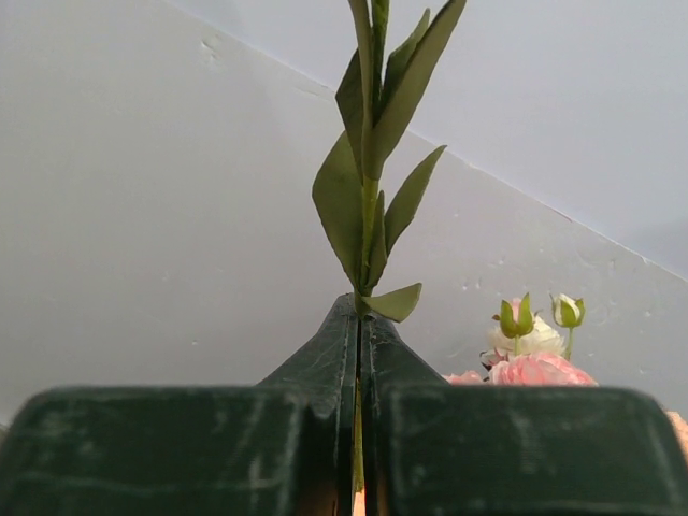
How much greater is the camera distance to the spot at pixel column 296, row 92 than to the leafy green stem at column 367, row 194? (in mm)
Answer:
Roughly 406 millimeters.
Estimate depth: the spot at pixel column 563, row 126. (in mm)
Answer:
Roughly 470 millimeters.
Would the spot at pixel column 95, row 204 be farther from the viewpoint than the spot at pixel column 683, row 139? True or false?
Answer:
True.
